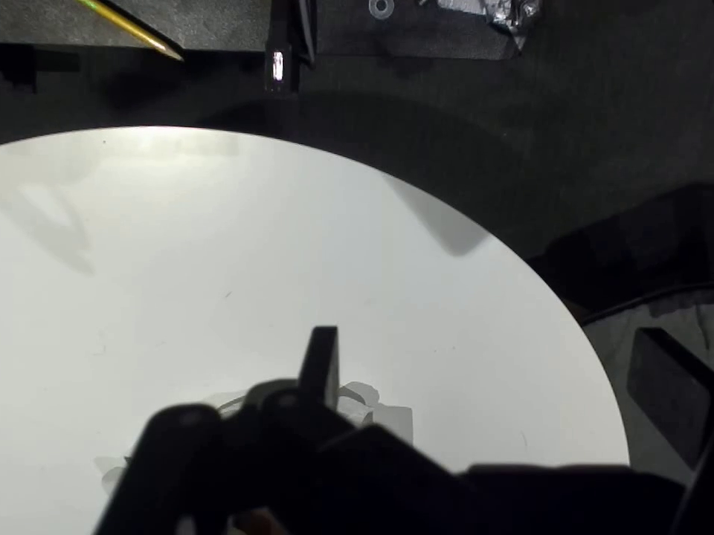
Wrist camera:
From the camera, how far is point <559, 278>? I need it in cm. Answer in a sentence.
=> From the viewpoint of this photo, point <559, 278> is 136.9 cm away.
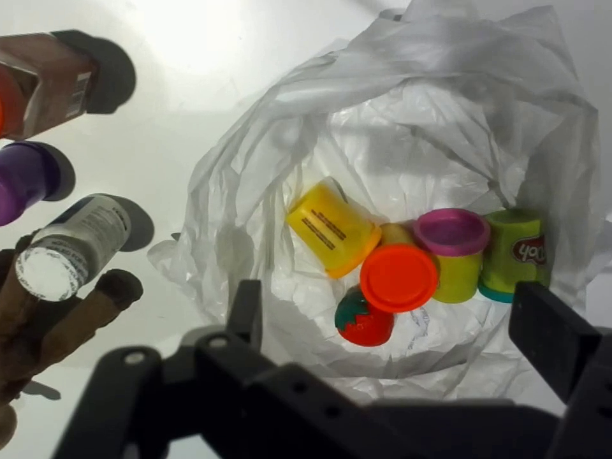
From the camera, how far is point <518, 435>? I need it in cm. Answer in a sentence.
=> From the viewpoint of this photo, point <518, 435> is 8.7 cm away.
